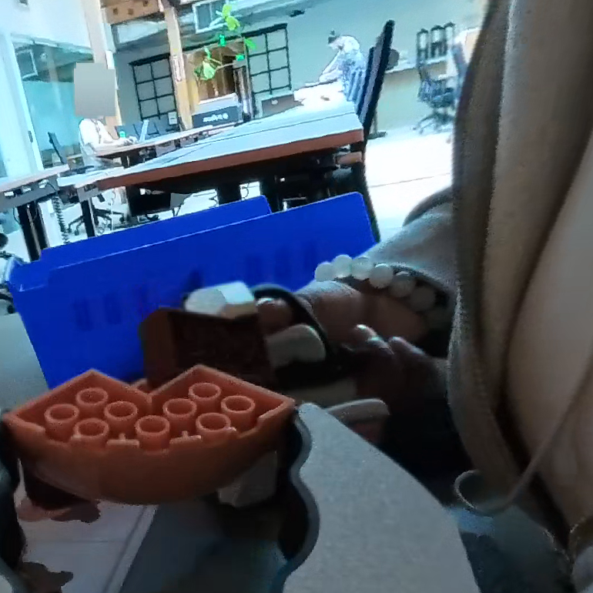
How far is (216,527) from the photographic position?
29.6cm

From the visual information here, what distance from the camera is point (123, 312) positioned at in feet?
1.561

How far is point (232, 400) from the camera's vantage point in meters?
0.120

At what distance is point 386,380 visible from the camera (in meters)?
0.278

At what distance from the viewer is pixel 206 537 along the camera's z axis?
0.288 m

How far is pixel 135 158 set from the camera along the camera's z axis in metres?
4.811

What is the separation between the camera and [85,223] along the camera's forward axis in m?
4.723

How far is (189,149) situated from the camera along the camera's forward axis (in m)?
2.362

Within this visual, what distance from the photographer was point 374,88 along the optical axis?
2.358m
